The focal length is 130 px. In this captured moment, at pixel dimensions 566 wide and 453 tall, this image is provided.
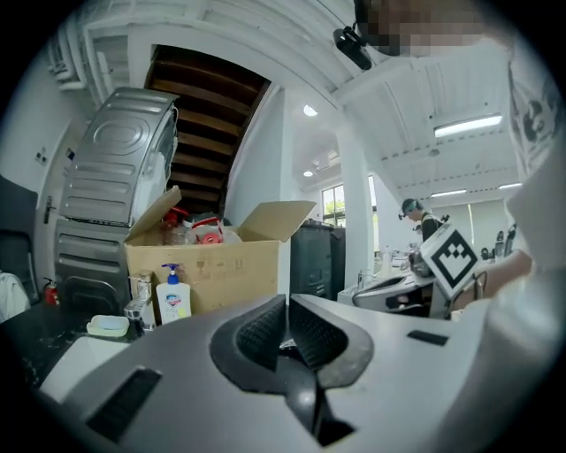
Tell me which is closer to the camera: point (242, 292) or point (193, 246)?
point (193, 246)

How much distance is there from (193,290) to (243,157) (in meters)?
1.863

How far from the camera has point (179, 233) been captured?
21.88 inches

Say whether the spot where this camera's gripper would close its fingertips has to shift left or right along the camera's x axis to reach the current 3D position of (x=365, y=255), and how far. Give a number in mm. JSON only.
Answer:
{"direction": "right", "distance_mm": 765}

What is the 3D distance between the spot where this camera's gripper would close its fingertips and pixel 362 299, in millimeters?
153

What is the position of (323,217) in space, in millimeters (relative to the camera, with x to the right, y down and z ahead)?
(1361, -357, 4560)

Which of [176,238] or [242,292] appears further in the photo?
[176,238]

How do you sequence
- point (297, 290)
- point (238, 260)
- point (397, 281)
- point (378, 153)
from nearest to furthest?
point (397, 281), point (238, 260), point (297, 290), point (378, 153)

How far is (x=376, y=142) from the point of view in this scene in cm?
187.7

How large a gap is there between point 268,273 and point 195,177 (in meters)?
1.967

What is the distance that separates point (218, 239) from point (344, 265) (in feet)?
4.841

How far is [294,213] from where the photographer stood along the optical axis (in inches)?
25.16

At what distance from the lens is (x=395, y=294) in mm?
144

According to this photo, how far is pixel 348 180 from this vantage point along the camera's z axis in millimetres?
1361

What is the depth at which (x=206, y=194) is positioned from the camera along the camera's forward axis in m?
1.986

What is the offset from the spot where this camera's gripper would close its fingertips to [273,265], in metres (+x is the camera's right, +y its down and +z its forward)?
(-0.050, 0.098, 0.400)

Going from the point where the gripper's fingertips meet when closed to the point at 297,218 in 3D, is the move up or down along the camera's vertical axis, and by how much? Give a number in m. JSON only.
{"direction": "up", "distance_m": 0.091}

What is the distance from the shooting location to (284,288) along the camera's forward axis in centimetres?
80.9

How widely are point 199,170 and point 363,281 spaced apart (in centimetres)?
234.7

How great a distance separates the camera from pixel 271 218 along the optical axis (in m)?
0.742

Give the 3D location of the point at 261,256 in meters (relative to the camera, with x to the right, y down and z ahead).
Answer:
(-0.084, 0.105, 0.474)

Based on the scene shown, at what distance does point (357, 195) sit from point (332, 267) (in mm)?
812

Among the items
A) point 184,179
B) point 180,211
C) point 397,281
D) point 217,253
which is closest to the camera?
point 397,281

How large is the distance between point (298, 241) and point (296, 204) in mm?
436

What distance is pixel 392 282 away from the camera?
178 millimetres

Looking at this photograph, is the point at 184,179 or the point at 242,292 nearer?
the point at 242,292

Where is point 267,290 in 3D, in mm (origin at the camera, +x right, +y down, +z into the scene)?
(-68, 254, 502)
